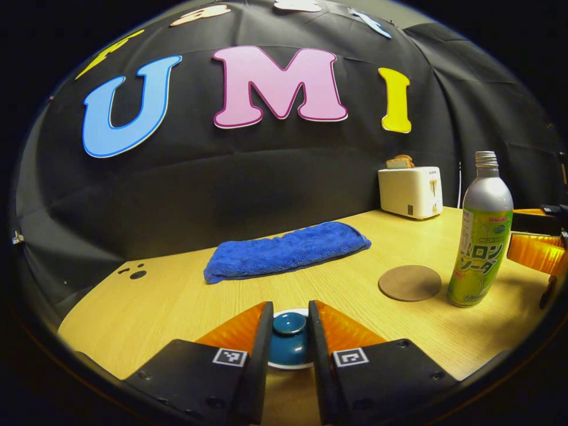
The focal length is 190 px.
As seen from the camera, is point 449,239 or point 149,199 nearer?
point 449,239

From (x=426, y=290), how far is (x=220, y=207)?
1.477ft

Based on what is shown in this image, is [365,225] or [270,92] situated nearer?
[270,92]

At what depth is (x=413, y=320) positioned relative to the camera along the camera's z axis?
132 mm

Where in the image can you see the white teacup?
[286,364]

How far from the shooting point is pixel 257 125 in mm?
395

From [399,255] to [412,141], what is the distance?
0.48 meters

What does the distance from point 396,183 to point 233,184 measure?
1.420 feet

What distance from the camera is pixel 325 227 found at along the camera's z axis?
433mm

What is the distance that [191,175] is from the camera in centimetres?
39.8

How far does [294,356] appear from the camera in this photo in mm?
85

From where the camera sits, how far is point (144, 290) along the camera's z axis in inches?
10.76

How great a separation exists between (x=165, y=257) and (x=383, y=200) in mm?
680

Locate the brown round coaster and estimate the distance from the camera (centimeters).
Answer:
(409, 282), 19.7 centimeters

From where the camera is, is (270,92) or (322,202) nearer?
(270,92)

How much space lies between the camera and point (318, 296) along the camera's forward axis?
22.3 cm

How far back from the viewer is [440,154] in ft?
1.67

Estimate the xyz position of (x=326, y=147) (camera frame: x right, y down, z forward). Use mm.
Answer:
(107, -193, 450)

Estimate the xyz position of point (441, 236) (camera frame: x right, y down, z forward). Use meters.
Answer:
(0.337, 0.054, 0.299)
